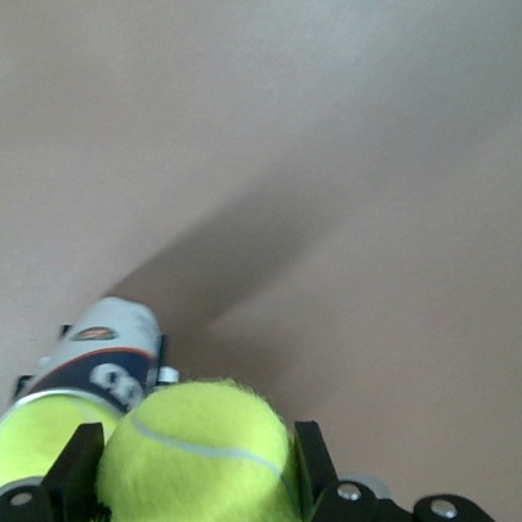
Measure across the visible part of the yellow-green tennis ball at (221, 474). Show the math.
True size ≈ 5.4 cm
Endpoints: (98, 474), (295, 474)
Size in the image = 295 - 98 = 197 px
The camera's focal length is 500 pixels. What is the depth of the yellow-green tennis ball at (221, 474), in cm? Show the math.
Depth = focal length × true size / size in the image = 500 × 5.4 / 197 = 13.7 cm
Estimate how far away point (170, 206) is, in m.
0.438
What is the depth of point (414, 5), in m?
0.399
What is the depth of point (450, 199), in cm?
43.2
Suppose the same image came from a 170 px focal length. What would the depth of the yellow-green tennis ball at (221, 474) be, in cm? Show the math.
Depth = focal length × true size / size in the image = 170 × 5.4 / 197 = 4.7 cm
